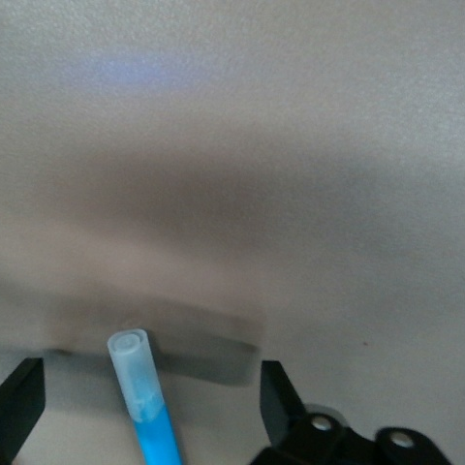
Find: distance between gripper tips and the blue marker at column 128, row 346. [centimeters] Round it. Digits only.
3
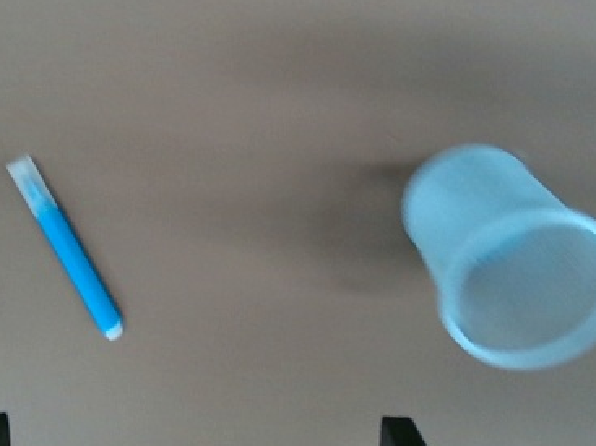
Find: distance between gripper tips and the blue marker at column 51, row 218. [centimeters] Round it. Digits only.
25
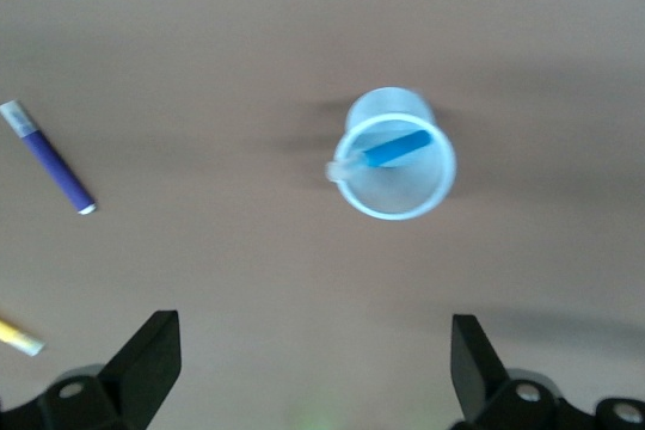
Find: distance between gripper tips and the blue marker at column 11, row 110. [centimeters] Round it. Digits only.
44
